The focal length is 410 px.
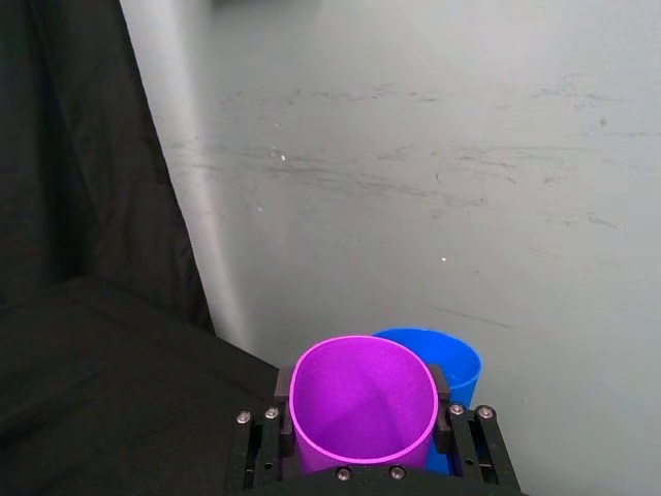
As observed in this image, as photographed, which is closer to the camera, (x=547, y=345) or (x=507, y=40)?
(x=507, y=40)

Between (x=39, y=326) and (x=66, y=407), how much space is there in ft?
0.764

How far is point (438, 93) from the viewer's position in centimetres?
54.4

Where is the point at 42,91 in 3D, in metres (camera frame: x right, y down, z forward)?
(-0.488, -0.267, 0.685)

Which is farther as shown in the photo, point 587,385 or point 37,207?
point 37,207

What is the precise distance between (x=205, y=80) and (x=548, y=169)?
0.657 meters

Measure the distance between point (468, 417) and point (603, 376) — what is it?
1.752 feet

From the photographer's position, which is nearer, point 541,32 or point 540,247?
point 541,32

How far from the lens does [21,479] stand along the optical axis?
368mm

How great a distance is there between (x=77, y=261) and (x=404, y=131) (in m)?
0.670

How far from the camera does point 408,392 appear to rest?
0.160m

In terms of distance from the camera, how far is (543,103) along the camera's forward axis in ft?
1.555

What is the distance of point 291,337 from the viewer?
96.5cm

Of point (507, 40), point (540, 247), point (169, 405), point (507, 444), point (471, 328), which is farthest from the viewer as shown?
point (507, 444)

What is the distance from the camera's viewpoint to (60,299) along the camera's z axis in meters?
0.696

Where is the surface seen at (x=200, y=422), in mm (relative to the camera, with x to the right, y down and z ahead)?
(-133, 180, 418)

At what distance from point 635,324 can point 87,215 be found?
92.3 cm

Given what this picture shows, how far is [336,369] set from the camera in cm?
16.5

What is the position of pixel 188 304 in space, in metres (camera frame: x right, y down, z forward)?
(-0.327, 0.129, 0.941)

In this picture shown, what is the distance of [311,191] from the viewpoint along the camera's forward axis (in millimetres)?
750

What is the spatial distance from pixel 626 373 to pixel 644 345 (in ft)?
0.163

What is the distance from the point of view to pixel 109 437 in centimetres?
40.7

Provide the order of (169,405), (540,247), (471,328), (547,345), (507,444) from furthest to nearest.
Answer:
(507,444)
(471,328)
(547,345)
(540,247)
(169,405)
